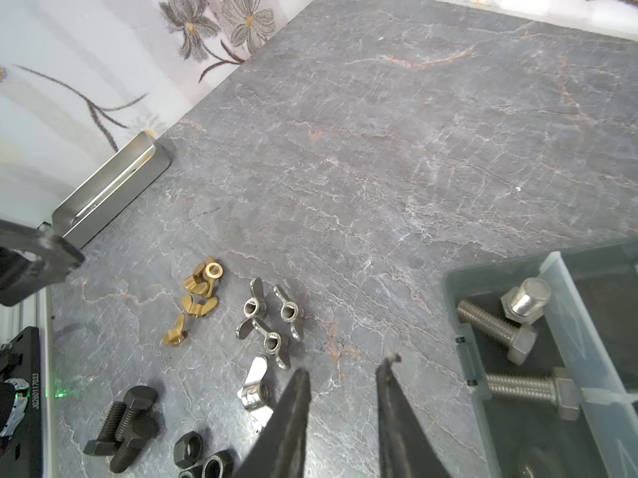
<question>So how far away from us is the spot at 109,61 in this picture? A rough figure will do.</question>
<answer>45 centimetres</answer>
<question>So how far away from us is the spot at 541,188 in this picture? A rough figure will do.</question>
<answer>22 centimetres</answer>
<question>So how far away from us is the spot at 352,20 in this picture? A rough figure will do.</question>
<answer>44 centimetres</answer>
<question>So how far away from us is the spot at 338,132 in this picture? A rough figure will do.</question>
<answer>35 centimetres</answer>
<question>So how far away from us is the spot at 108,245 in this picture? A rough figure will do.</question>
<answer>44 centimetres</answer>
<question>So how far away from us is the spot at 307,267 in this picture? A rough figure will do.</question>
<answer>28 centimetres</answer>
